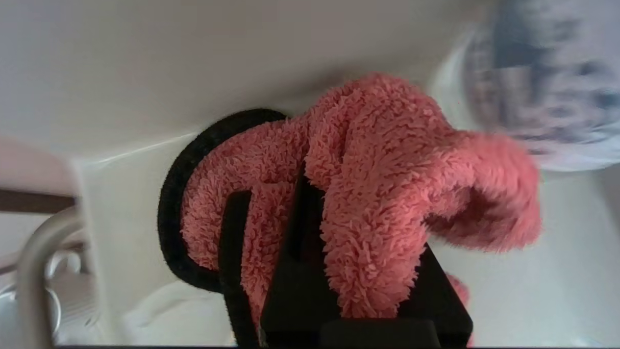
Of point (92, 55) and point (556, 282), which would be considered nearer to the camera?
point (92, 55)

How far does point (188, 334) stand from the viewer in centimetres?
15.0

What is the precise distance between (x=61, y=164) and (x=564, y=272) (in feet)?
0.85

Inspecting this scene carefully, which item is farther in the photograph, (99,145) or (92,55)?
(99,145)

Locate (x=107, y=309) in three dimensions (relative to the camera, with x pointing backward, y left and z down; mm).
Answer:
(-151, 94, 63)

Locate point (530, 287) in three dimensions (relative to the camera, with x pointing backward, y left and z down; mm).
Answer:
(-152, -103, 53)

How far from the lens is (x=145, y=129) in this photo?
152mm

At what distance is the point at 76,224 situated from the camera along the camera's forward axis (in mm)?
163

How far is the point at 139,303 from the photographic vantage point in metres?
0.15

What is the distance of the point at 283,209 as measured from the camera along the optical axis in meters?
0.10

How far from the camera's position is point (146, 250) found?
15.6 cm

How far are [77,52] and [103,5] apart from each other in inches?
0.85

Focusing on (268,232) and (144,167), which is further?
(144,167)

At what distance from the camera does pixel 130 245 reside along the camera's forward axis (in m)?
0.15

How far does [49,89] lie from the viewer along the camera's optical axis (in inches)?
4.44

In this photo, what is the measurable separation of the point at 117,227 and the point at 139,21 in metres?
0.10

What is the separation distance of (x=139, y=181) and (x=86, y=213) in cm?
2.9

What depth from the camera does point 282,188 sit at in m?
0.11

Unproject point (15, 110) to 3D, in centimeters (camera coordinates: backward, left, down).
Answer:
(-11.9, 10.7, -2.3)

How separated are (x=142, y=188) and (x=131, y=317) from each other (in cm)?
6.0

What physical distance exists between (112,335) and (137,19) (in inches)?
5.47
